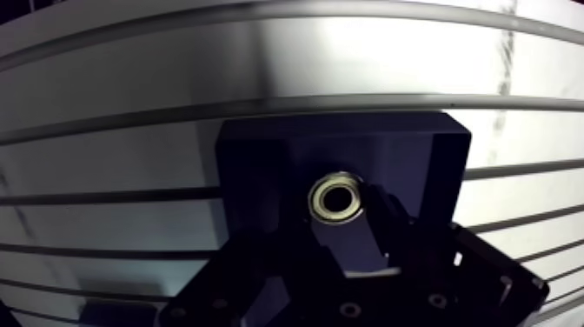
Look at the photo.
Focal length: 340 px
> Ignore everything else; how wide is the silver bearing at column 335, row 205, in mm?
28
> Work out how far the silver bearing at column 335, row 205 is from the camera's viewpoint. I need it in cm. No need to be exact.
18
